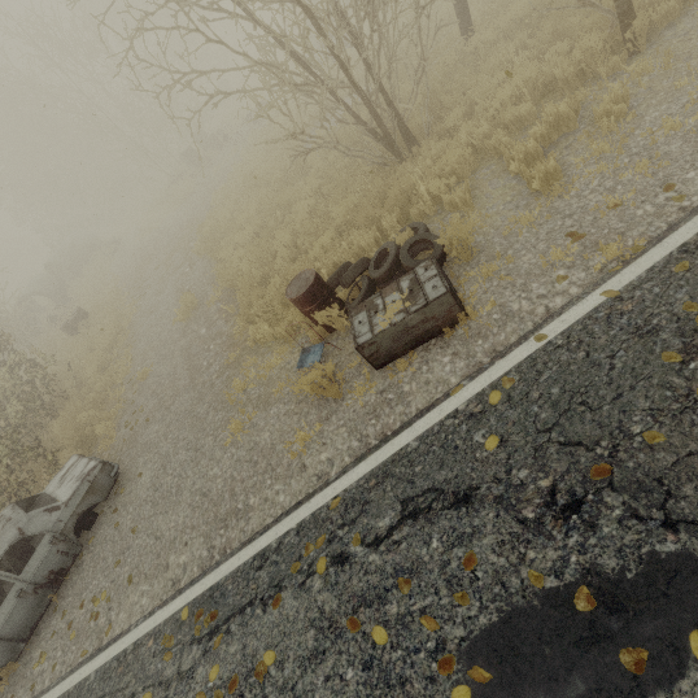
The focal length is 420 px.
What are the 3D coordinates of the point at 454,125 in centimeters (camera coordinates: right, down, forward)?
(198, -420, 803)

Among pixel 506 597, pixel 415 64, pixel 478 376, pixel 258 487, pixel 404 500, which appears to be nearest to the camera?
pixel 506 597

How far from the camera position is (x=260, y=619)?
3.96 m

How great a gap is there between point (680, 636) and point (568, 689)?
685mm

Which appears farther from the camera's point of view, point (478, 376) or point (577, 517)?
point (478, 376)

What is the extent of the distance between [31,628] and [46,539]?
4.57ft

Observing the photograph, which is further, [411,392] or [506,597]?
[411,392]

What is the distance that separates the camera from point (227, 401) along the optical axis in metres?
7.16

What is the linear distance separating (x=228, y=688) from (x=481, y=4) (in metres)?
14.5

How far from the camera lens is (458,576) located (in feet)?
10.3

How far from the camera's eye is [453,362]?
184 inches

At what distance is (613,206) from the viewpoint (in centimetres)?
464

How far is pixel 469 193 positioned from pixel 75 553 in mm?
8846

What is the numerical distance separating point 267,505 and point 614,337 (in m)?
4.10

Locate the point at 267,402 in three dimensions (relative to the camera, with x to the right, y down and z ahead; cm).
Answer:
(-127, 85, 640)

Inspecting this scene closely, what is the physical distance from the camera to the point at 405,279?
5.24 meters

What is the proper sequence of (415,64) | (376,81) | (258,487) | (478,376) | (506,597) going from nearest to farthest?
(506,597) → (478,376) → (258,487) → (376,81) → (415,64)

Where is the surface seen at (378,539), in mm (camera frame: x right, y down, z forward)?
(263, 1735, 3733)

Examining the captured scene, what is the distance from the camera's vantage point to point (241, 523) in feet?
16.9

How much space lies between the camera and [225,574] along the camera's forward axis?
463 centimetres

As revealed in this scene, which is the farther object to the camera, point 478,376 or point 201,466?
point 201,466

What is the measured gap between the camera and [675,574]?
245cm
